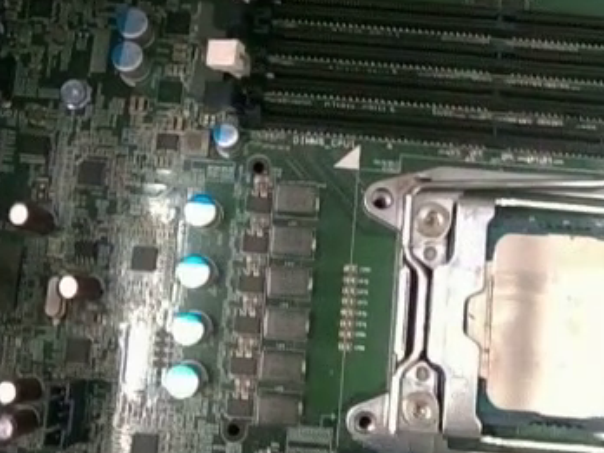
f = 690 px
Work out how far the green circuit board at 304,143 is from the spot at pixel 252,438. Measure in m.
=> Around 0.077 m.
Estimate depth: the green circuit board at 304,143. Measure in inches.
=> Roughly 7.2 in.
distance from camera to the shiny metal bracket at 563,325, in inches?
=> Looks like 6.5 in.
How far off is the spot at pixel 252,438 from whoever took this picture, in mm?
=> I'd estimate 173 mm.
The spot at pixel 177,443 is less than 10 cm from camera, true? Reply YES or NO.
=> NO
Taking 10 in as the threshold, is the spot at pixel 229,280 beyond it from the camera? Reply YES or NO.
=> NO
